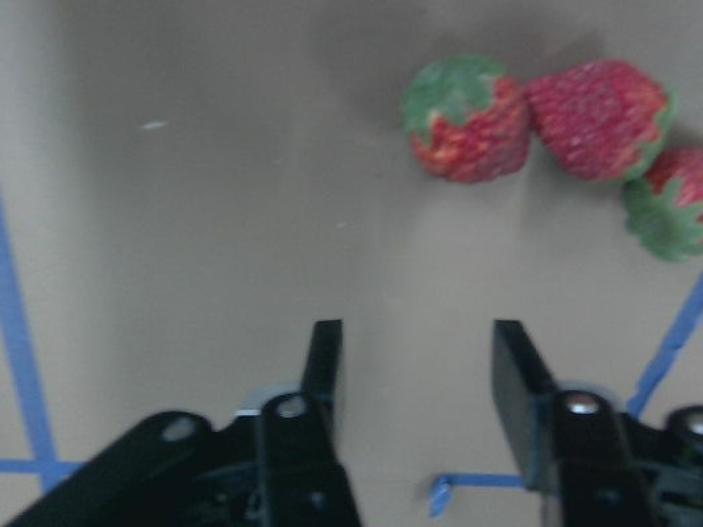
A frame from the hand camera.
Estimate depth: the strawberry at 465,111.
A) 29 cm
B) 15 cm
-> B
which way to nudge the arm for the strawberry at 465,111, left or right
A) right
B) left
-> A
